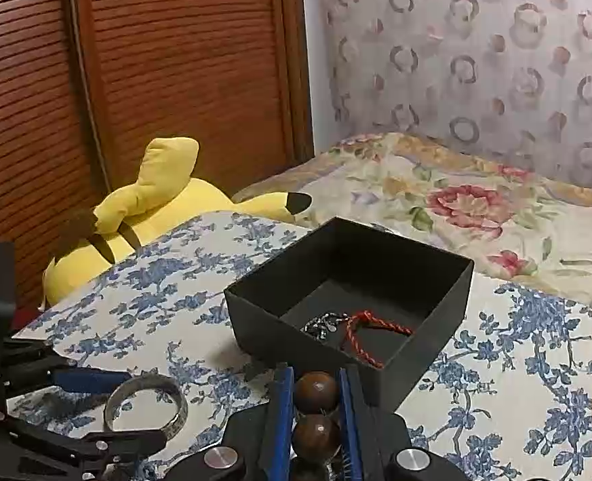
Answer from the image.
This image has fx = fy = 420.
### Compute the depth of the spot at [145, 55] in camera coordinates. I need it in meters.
About 0.908 m.

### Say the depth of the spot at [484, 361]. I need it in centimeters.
About 26.9 cm.

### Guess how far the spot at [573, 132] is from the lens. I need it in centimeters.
About 164.6 cm.

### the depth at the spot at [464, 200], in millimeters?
About 1149 mm.

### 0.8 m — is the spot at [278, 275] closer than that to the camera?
Yes.

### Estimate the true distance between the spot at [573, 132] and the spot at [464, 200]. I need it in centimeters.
About 105.8 cm.

